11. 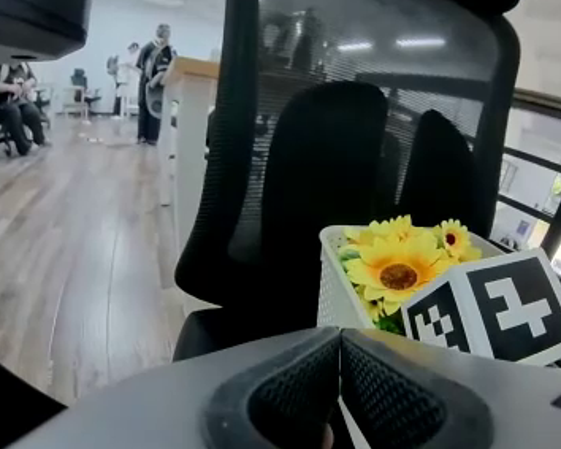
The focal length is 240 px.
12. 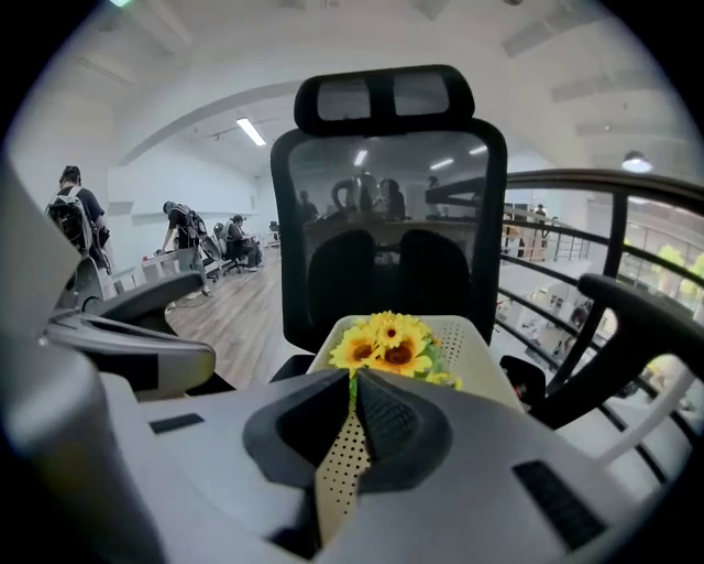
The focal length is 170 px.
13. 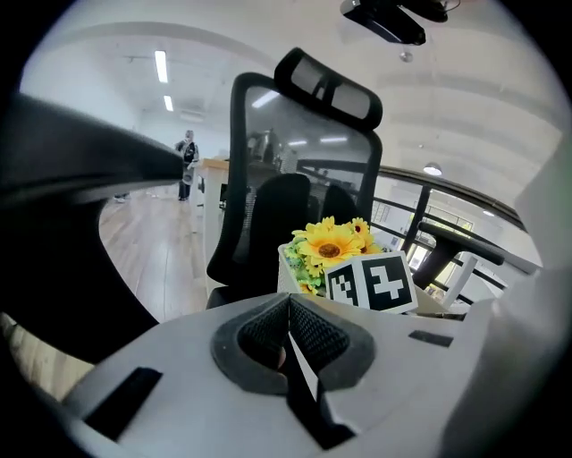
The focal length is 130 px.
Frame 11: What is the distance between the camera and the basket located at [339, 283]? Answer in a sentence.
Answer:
Looking through the camera, the basket located at [339, 283] is about 0.191 metres away.
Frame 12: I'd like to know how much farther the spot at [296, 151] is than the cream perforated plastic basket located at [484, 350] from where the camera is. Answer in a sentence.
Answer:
The depth of the spot at [296, 151] exceeds that of the cream perforated plastic basket located at [484, 350] by 0.119 metres.
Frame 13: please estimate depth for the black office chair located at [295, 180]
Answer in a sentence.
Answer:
The scene depth at the black office chair located at [295, 180] is 0.309 metres.
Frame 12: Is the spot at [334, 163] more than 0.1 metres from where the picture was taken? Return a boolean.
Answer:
true
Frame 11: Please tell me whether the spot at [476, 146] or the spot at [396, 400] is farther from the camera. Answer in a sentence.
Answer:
Seen from the camera, of the spot at [476, 146] and the spot at [396, 400] the further one is the spot at [476, 146].
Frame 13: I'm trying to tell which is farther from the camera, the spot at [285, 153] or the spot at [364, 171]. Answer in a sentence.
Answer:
For the spot at [285, 153] versus the spot at [364, 171], the deeper object is the spot at [364, 171].
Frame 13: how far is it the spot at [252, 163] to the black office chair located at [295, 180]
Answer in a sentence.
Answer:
The vector from the spot at [252, 163] to the black office chair located at [295, 180] has a length of 0.104 metres.
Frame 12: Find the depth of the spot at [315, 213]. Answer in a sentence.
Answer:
From where the picture was taken, the spot at [315, 213] is about 0.320 metres away.
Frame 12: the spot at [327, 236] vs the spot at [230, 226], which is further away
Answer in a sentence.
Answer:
Comparing the spot at [230, 226] and the spot at [327, 236], the more distant object is the spot at [230, 226].
